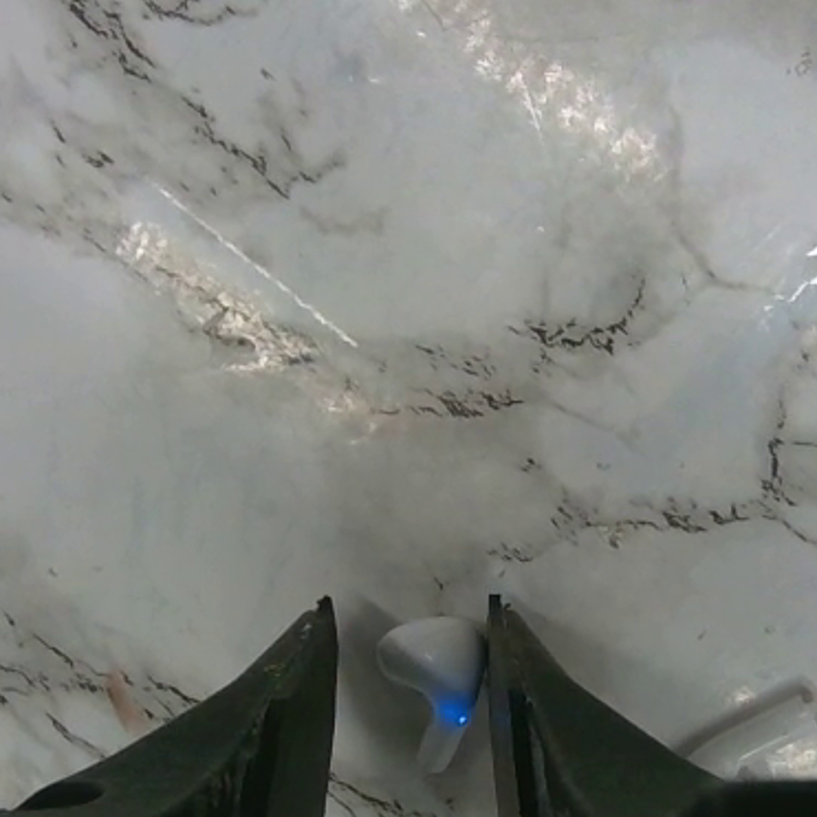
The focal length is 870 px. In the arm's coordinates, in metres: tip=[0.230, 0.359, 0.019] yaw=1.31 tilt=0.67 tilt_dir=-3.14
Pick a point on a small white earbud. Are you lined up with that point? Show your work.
Small white earbud: at (432, 657)
Where the gripper would land if it went straight down: (414, 629)
Gap right in the image ≈ 0.004 m
Gap up in the image ≈ -0.004 m
Image right, in the arm's axes = (cos(yaw), sin(yaw)) = (cos(1.31), sin(1.31)) = (0.258, 0.966)
Image up, in the arm's axes = (-sin(yaw), cos(yaw)) = (-0.966, 0.258)
Move = gap right * image right + gap up * image up = 0.004 * (0.258, 0.966) + (-0.004) * (-0.966, 0.258) = (0.005, 0.003) m
New position = tip + move = (0.230, 0.359) + (0.005, 0.003) = (0.235, 0.362) m
Distance to move = sqrt(0.005^2 + 0.003^2) = 0.006 m
Lined up (within 0.02 m)? 0.006 < 0.02, so yes
